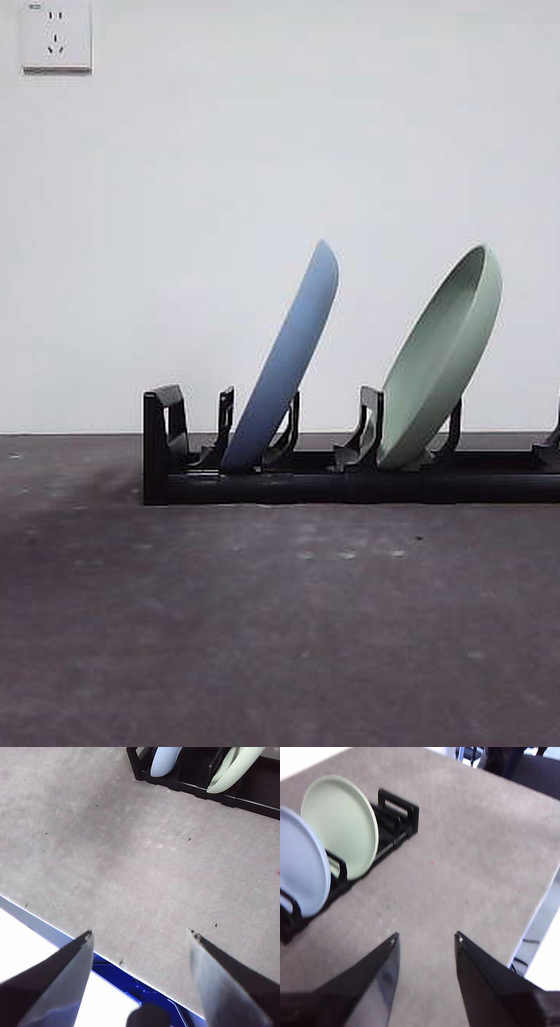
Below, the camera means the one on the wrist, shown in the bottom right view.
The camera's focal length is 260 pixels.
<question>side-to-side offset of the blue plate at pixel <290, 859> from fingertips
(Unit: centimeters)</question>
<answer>24.6 centimeters to the left</answer>
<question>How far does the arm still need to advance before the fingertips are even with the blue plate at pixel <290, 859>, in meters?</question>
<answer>0.350 meters</answer>
